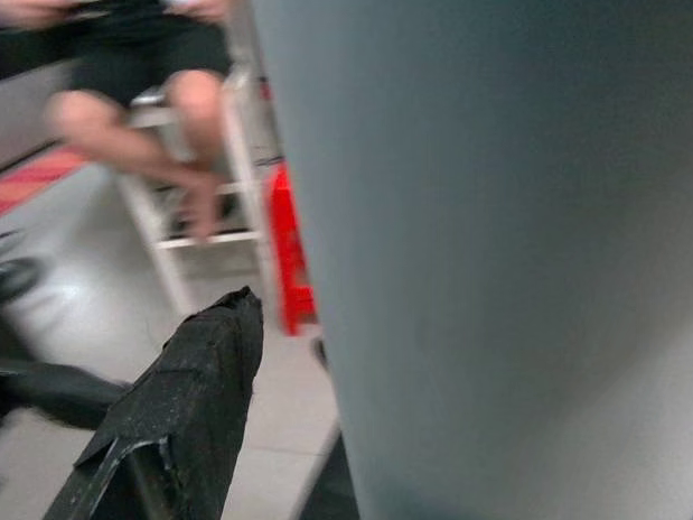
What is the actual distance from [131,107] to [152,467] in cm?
102.1

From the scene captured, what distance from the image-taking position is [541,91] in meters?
0.026

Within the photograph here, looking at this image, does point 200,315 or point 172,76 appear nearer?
point 200,315

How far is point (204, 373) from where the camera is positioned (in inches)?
2.77

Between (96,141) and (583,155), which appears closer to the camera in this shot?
(583,155)

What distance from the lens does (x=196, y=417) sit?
0.065m

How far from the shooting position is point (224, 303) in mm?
94

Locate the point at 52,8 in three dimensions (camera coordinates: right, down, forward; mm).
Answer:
(-555, -474, 843)

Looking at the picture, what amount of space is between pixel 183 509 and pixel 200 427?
0.011 meters

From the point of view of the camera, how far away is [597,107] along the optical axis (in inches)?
1.05

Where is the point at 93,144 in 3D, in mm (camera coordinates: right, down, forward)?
(-504, -230, 889)

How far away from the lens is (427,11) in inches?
1.01

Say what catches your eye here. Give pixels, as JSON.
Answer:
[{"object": "seated person", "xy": [159, 93]}, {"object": "leg", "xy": [495, 261]}]

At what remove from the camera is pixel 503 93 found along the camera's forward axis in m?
0.027

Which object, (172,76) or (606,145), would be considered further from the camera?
(172,76)

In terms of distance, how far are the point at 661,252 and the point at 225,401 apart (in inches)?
2.53

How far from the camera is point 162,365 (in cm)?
7.3
